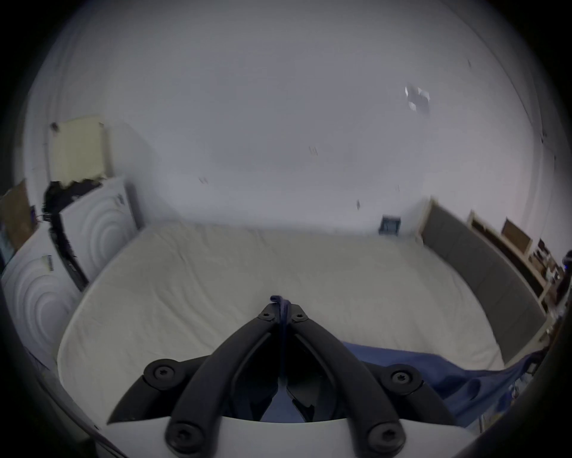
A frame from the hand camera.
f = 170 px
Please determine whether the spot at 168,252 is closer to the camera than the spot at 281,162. Yes
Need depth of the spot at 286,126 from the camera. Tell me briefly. Maybe 802 millimeters.
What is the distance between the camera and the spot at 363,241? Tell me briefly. Depth: 994 millimeters.
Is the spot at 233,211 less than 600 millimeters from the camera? No
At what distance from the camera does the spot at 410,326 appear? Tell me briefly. Maybe 464 millimeters.
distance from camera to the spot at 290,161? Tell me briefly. It's 899 millimeters away.
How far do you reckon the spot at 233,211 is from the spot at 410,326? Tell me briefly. Looks like 1103 millimeters.
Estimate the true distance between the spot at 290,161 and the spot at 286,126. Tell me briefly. Somewhere around 197 millimeters.
